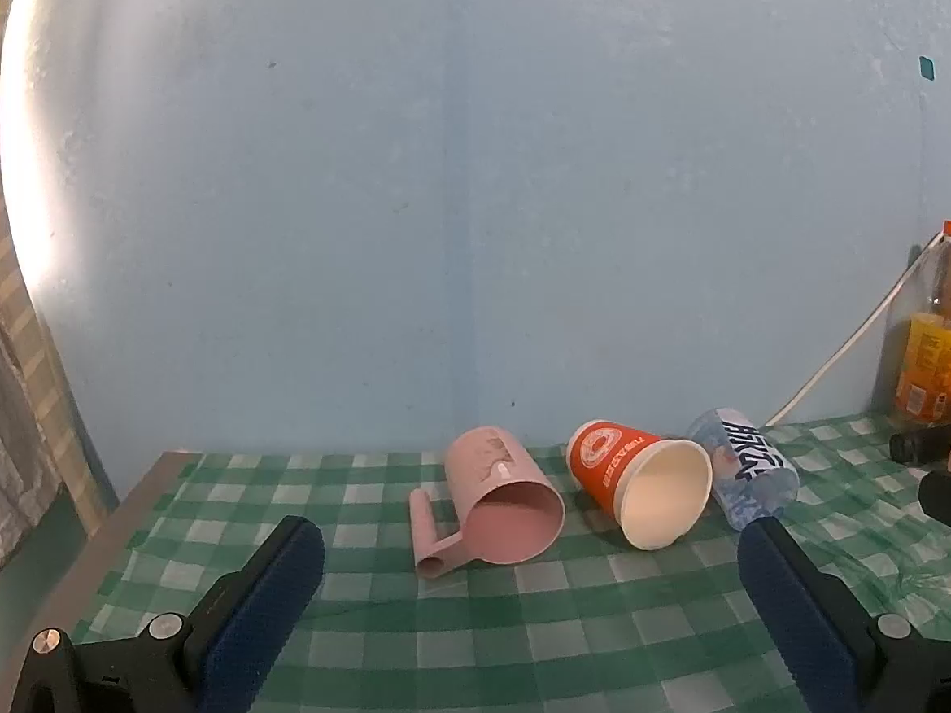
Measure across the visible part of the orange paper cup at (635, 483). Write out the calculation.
True span ≈ 7.6 cm
Edge pixels: (623, 534), (647, 433)
Span in pixels = √((647 − 623)² + (534 − 433)²) = 104 px
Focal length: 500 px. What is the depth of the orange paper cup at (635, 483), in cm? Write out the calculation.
Distance = focal length × true span / span in pixels = 500 × 7.6 / 104 = 36.5 cm
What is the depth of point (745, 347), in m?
0.496
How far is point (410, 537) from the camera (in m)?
0.359
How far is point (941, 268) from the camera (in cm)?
47.3
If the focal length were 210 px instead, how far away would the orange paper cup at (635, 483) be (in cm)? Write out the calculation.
Distance = focal length × true span / span in pixels = 210 × 7.6 / 104 = 15.3 cm
